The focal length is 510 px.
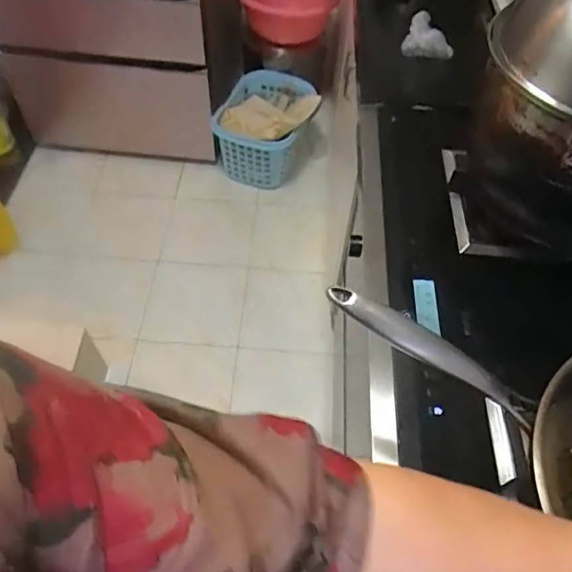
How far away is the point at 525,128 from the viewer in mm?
617

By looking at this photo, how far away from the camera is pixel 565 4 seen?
0.56 metres

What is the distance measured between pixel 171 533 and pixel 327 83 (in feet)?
8.00

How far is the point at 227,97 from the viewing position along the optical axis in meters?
1.77

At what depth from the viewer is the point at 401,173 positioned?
4.485 feet

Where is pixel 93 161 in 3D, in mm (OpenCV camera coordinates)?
(-748, -482, 2005)

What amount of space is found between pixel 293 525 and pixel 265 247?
70.03 inches

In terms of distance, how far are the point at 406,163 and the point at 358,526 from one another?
1.21 m

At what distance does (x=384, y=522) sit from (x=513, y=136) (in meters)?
0.54

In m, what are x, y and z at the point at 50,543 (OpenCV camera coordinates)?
(-0.083, 0.091, 0.182)

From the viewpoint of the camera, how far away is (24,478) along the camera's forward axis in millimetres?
176

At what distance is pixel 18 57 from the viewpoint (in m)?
2.12

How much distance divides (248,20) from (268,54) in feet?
0.78

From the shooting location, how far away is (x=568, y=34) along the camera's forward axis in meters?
0.58

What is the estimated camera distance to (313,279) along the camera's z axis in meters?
1.54

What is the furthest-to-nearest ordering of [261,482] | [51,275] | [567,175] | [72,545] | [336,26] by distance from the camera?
[336,26]
[51,275]
[567,175]
[261,482]
[72,545]

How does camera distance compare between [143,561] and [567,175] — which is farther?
[567,175]

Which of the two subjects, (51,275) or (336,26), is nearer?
(51,275)

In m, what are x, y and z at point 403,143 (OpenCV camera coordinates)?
(0.293, -0.356, 1.283)

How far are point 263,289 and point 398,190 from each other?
1.691 ft

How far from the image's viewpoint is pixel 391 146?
1.30 metres

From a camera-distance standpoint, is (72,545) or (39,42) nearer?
(72,545)

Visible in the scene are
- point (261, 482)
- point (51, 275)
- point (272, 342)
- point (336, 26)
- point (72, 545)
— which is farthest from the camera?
point (336, 26)
